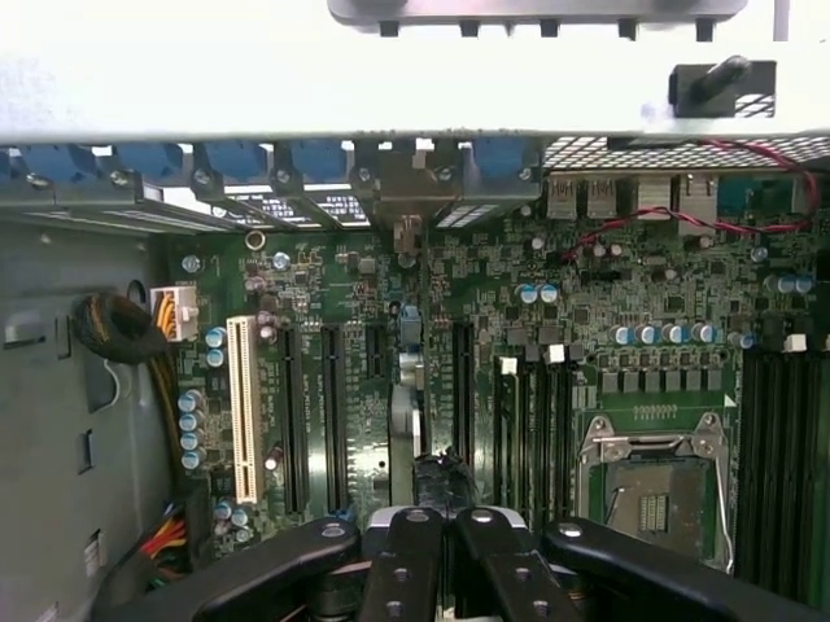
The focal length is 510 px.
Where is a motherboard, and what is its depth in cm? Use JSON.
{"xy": [554, 355], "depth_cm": 22.9}
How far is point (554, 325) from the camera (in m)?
0.244
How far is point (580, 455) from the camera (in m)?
0.250
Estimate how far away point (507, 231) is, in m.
0.240
